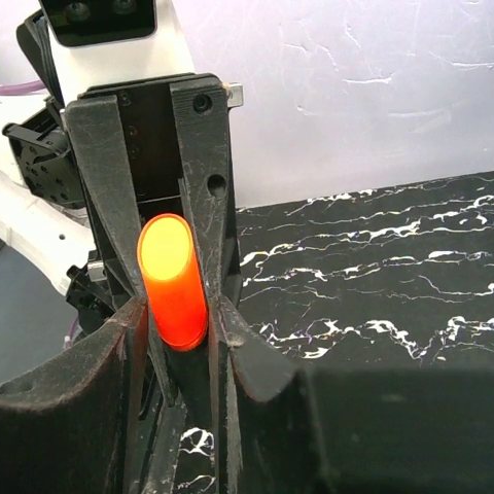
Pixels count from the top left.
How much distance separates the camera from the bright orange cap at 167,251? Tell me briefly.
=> The camera is separated from the bright orange cap at 167,251 by 12.3 centimeters.
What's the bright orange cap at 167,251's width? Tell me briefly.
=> For the bright orange cap at 167,251, the width is 1.5 centimeters.
